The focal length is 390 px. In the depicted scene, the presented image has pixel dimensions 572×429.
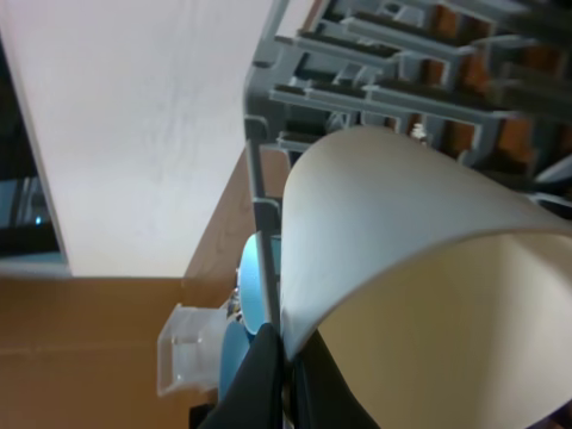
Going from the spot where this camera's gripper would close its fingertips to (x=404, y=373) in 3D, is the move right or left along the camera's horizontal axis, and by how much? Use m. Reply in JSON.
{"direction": "right", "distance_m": 0.045}

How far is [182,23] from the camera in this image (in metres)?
0.491

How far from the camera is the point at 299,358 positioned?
77 millimetres

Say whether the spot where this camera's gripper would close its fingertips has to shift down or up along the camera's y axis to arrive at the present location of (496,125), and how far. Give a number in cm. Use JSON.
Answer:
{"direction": "up", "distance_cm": 8.5}

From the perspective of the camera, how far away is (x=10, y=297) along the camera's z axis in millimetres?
1154

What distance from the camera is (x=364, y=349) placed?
0.467 feet

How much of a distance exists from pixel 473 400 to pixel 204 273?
924 millimetres

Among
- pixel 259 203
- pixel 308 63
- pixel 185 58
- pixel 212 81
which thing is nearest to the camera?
pixel 259 203

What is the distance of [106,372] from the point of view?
3.789 feet

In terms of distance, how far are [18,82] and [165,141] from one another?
0.757ft

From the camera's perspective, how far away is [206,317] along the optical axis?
71.0 cm

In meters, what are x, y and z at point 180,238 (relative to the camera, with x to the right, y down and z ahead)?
(-0.292, 0.068, 1.068)

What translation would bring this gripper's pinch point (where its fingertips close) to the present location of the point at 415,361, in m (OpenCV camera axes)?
(0.049, 0.020, 0.047)

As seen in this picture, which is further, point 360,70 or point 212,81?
point 212,81

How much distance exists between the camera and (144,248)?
110.0 centimetres

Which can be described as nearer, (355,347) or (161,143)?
(355,347)

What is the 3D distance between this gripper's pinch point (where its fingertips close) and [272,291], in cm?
19.8

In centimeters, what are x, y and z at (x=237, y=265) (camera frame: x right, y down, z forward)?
(-9.0, 9.4, 72.2)

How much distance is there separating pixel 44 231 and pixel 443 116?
1.148 meters

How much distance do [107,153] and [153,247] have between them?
0.448 m

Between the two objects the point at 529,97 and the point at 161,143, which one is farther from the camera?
the point at 161,143

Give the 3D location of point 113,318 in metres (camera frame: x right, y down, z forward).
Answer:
(-0.553, 0.335, 1.230)

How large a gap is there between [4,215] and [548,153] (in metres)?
1.152

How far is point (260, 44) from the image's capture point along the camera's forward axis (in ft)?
1.138

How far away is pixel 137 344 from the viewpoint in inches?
48.05

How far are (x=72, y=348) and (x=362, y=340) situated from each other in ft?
4.152

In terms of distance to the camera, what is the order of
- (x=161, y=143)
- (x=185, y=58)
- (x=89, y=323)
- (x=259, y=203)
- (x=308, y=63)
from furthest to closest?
(x=89, y=323), (x=161, y=143), (x=185, y=58), (x=308, y=63), (x=259, y=203)
